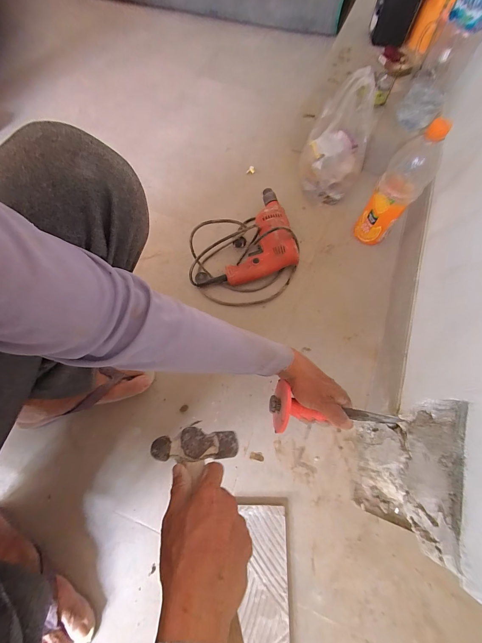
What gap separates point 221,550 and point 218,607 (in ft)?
0.115

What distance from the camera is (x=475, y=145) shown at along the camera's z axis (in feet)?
1.617

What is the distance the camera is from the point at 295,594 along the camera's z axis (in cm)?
40.4

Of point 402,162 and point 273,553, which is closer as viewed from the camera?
point 273,553

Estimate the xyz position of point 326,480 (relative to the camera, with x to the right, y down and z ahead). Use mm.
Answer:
(151, 281, 461)

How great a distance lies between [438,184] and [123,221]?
0.659 metres

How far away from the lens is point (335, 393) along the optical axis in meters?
0.373

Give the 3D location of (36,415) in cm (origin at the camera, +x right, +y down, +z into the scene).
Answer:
(-35.2, 16.2, 45.0)

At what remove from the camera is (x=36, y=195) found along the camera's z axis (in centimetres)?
20.5

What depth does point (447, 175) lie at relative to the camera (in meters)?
0.545

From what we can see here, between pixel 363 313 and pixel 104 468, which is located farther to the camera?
pixel 363 313

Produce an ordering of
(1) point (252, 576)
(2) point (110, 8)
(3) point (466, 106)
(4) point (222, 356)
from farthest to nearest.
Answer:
(2) point (110, 8), (3) point (466, 106), (1) point (252, 576), (4) point (222, 356)

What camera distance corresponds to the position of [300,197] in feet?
2.358

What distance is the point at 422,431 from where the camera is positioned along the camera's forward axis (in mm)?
339

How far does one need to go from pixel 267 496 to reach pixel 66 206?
499 millimetres

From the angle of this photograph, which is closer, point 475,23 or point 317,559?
point 317,559

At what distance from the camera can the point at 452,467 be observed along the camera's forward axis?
0.275 m

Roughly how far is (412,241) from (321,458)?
54.1cm

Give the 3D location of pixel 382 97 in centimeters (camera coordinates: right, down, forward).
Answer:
(38.7, -61.3, 71.6)

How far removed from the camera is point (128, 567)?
1.357ft

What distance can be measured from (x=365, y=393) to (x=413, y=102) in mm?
800

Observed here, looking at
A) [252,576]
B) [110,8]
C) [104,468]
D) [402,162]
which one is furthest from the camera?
[110,8]

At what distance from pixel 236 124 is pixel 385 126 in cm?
45.3
